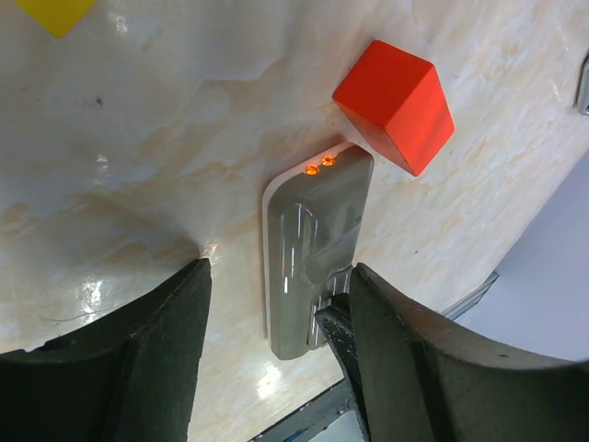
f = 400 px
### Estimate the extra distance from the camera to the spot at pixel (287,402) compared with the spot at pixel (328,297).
16.1 centimetres.

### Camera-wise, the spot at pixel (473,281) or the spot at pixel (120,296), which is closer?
The spot at pixel (120,296).

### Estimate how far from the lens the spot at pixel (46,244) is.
10.1 centimetres.

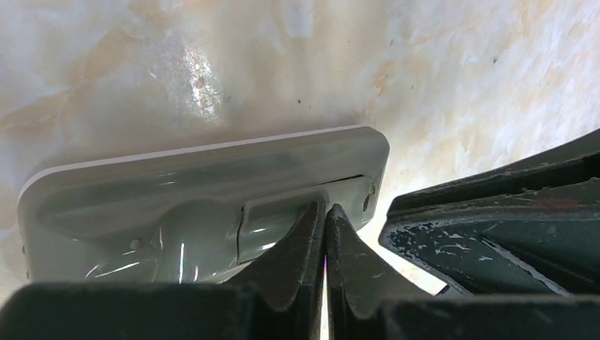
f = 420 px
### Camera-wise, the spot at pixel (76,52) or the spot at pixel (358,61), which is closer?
The spot at pixel (76,52).

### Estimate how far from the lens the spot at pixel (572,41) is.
29.6 centimetres.

